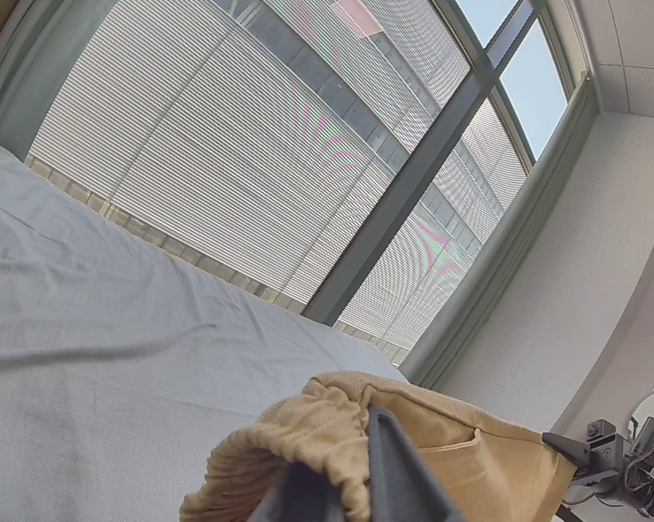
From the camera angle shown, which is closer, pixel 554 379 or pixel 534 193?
pixel 554 379

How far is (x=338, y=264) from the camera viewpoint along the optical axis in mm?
1567

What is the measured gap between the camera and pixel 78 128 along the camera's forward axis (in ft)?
2.744

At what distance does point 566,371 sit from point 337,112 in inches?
76.08

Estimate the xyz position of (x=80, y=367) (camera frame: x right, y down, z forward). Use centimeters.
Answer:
(-34.4, 15.1, 37.0)

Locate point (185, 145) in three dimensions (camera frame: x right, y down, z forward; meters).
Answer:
(-0.511, -0.407, 1.050)

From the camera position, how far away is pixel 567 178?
1979 millimetres

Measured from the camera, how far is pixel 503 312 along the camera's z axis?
6.481 feet

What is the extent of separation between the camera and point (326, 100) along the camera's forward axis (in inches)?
48.63

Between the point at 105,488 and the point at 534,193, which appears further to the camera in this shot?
the point at 534,193

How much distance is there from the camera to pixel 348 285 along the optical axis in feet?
4.884

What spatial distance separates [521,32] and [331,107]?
1.343 m

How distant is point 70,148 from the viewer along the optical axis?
2.771 ft

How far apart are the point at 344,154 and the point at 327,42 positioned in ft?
1.603

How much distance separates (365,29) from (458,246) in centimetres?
132.5

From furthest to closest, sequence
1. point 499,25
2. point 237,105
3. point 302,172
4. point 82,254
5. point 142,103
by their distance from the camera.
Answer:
1. point 499,25
2. point 302,172
3. point 237,105
4. point 142,103
5. point 82,254

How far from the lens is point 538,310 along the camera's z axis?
5.957ft

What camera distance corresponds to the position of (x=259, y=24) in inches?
39.06

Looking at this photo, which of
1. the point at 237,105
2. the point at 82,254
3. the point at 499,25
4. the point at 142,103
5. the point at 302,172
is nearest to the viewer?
the point at 82,254

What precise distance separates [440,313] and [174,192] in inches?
62.14

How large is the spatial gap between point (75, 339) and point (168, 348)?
18.4 centimetres

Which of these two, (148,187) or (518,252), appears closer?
(148,187)

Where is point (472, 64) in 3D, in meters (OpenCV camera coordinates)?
(0.813, -1.119, 1.501)
